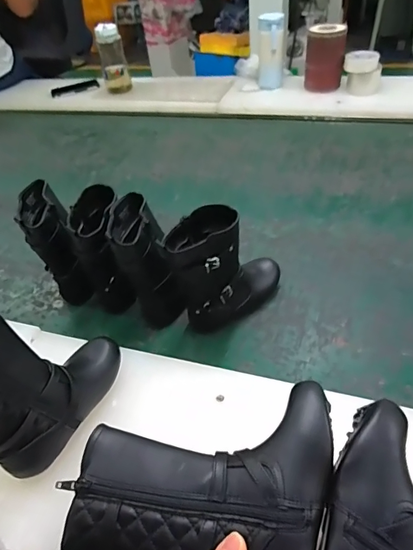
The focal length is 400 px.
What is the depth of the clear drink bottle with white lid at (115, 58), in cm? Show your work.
Edge pixels: (104, 23), (120, 93)
Real size ~ 22.5 cm
Apparent size = sqrt((120 - 104)**2 + (93 - 23)**2) = 72 px
Distance = focal length * real size / apparent size = 400 * 22.5 / 72 = 125.0 cm
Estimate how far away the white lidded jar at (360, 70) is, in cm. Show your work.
Edge pixels: (362, 50), (362, 96)
Real size ~ 12.6 cm
Apparent size = 96 - 50 = 46 px
Distance = focal length * real size / apparent size = 400 * 12.6 / 46 = 109.6 cm
